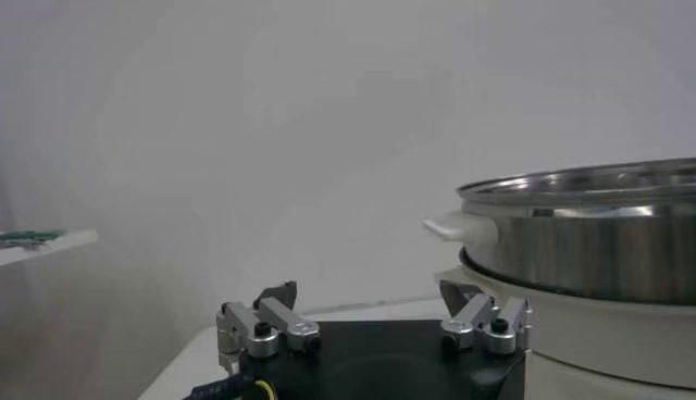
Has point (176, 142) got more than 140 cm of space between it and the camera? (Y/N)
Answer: N.
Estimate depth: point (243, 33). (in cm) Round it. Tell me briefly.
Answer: Depth: 62 cm.
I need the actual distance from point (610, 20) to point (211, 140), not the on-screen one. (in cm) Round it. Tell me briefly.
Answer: Around 75 cm.
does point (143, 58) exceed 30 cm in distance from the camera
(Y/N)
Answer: Y.
